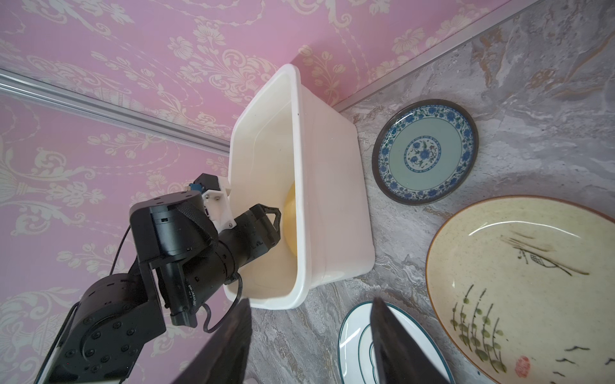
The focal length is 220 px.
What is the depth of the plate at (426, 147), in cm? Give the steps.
Physical size ≈ 14.6 cm
Edges: (385, 124), (464, 179)
Size in the image = sqrt((464 - 385)^2 + (179 - 124)^2) = 96 px
Distance from the camera = focal length * physical size / size in the image = 220 * 14.6 / 96 = 33.5 cm
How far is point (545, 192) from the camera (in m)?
0.231
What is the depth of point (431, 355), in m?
0.276
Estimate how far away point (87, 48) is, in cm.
38.8
